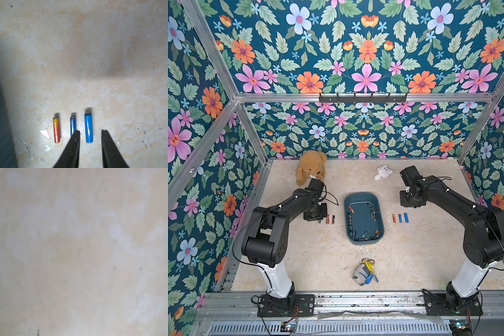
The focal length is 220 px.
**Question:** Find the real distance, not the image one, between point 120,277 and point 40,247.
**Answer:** Close to 0.039 meters.

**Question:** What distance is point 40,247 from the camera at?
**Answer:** I'd estimate 0.094 meters.

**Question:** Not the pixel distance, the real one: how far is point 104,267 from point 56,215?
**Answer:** Approximately 0.031 meters.

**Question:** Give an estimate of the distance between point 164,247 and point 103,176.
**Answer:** It comes to 0.041 meters.

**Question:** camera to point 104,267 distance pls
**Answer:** It's about 0.106 meters away.

